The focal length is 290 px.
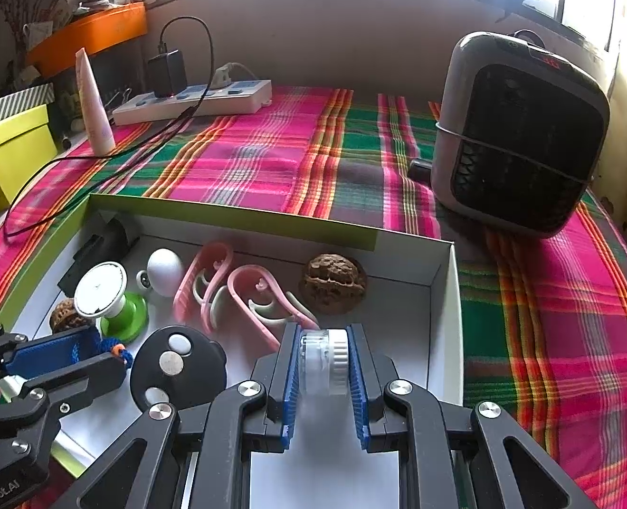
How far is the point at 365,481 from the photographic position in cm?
9.0

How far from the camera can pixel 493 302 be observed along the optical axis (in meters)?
0.146

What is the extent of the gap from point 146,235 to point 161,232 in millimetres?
18

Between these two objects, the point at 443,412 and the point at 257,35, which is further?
the point at 257,35

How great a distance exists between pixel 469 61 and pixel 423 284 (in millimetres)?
133

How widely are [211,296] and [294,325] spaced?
0.046 metres

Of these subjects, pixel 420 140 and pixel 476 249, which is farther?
pixel 420 140

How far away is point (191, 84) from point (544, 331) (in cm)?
64.7

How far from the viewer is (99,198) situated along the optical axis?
16.7 cm

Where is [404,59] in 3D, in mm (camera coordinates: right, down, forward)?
(149, -325, 390)

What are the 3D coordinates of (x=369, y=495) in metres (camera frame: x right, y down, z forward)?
(0.022, 0.096, 0.086)

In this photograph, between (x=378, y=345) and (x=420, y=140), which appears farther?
(x=420, y=140)

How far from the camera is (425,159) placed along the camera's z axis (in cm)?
24.6

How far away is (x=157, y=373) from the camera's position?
100mm

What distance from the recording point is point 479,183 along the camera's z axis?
163 millimetres

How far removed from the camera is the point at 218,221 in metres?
0.154

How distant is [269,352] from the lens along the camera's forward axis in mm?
130

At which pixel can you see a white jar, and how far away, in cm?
(323, 360), 10.1 cm
